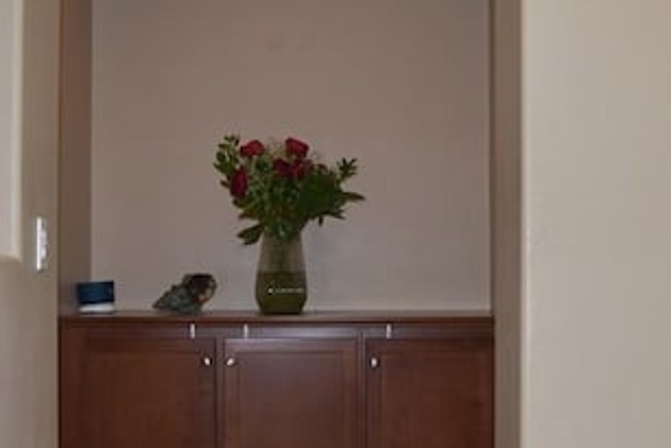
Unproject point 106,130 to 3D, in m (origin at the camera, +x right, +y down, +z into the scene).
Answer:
(-0.88, -0.36, 3.84)

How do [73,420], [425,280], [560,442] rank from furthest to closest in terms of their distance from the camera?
[425,280] > [73,420] > [560,442]

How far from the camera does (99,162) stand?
3.84m

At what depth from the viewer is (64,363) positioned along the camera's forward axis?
128 inches

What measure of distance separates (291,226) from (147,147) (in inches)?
28.9

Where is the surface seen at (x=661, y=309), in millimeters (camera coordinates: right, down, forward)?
(709, 185, 2075)

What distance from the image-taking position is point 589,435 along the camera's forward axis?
2.05m

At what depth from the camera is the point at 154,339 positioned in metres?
3.25

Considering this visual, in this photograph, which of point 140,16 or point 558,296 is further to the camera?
point 140,16

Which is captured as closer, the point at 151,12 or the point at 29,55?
the point at 29,55

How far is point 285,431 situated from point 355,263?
0.84m

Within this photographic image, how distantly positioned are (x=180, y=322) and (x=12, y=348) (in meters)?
1.19

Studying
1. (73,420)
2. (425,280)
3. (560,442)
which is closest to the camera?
(560,442)

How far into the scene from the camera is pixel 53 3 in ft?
7.67

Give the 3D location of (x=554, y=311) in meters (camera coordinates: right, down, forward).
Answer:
(0.47, 0.19, 2.06)

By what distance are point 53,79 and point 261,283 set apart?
1.35m

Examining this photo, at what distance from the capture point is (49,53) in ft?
7.52

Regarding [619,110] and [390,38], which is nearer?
[619,110]

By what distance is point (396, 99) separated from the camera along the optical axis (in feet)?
12.7

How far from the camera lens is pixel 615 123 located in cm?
210

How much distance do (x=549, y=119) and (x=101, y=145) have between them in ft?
7.28

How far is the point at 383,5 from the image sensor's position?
12.7ft

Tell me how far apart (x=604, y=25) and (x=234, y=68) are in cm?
201
